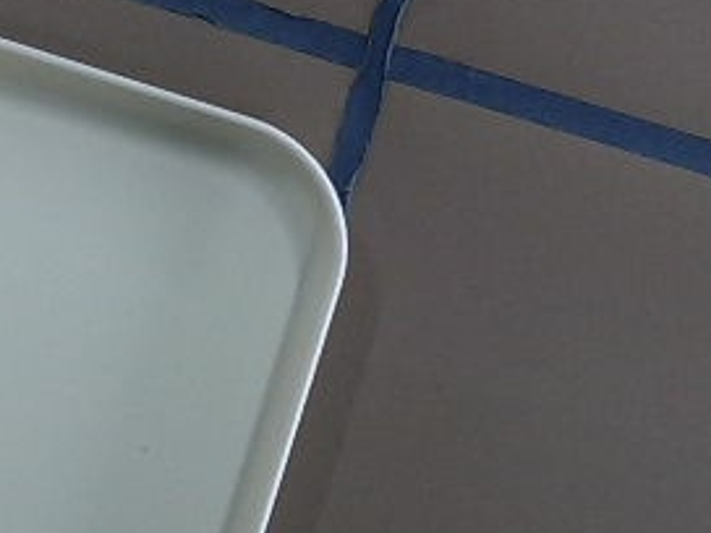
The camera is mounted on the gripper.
how far the spot at pixel (448, 16) from the spot at pixel (607, 497)
Answer in inches.
Answer:
5 inches.
depth from camera for the spot at pixel (390, 385)
Answer in inches.
Answer:
13 inches.
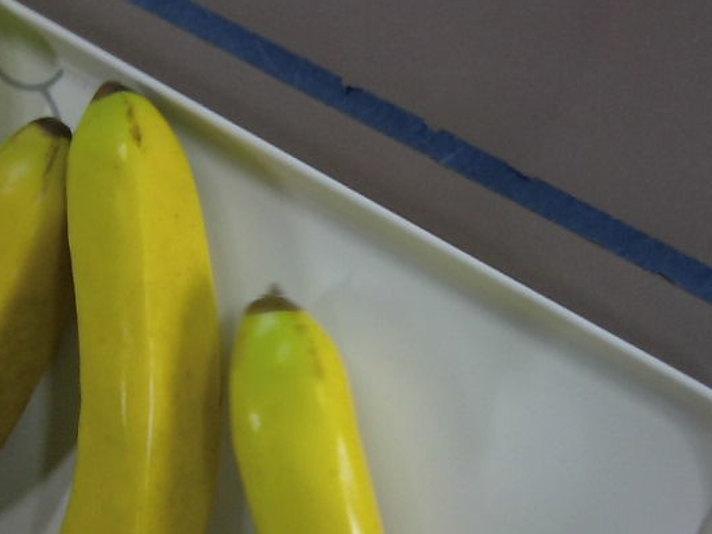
how far the spot at pixel (467, 291) from the spot at pixel (705, 424)
Answer in inches.
Answer:
3 inches.
depth from camera for the spot at pixel (696, 293)
Answer in inches.
Answer:
7 inches.
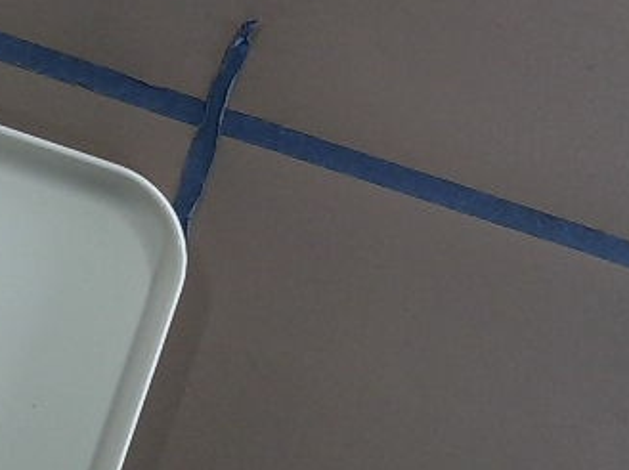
how far the spot at pixel (444, 113) from the spot at pixel (316, 394)
Answer in inches.
Answer:
5 inches.
depth from camera for the spot at pixel (21, 448)
Answer in inches.
Answer:
12 inches.
